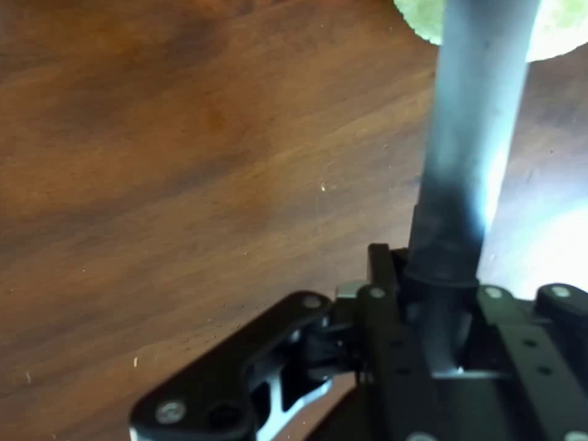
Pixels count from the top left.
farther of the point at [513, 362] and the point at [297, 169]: point at [297, 169]
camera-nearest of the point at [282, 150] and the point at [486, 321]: point at [486, 321]
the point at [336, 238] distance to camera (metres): 0.308
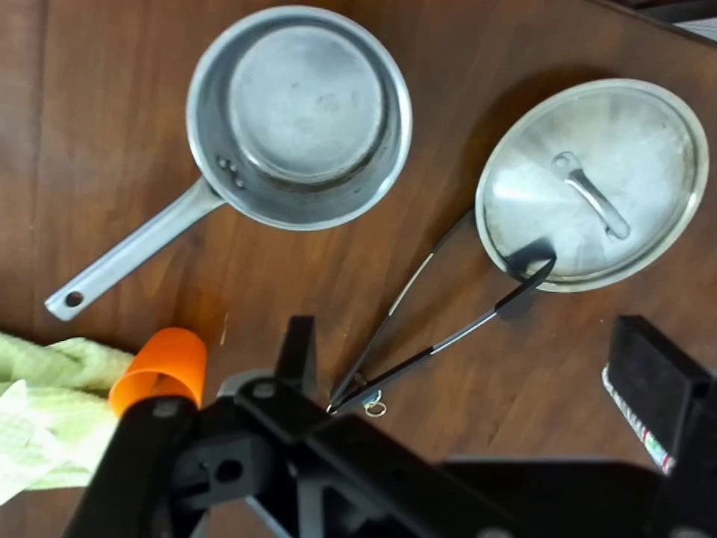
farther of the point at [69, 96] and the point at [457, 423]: point at [457, 423]
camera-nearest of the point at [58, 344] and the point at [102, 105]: point at [102, 105]
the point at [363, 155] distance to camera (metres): 0.463
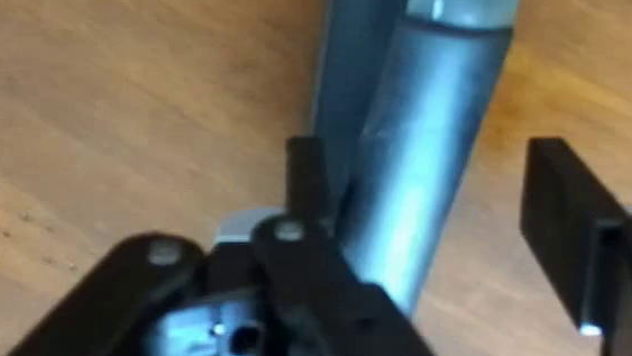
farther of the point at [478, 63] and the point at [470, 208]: point at [470, 208]
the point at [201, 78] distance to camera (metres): 0.194
